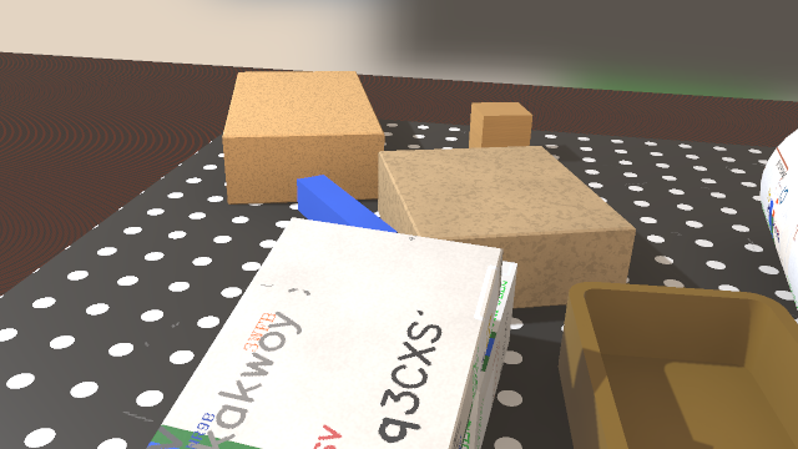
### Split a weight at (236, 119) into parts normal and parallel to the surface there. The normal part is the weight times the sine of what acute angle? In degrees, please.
90

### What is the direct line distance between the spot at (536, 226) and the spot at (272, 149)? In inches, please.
5.6

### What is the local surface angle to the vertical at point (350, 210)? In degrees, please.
90

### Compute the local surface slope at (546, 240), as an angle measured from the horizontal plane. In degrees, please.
88

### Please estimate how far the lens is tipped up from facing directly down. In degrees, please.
65

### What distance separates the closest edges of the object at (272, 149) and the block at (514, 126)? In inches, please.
2.5

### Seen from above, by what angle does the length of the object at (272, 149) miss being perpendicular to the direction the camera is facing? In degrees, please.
81

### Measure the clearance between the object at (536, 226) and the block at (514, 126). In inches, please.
2.4

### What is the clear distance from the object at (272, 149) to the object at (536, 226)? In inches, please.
0.6

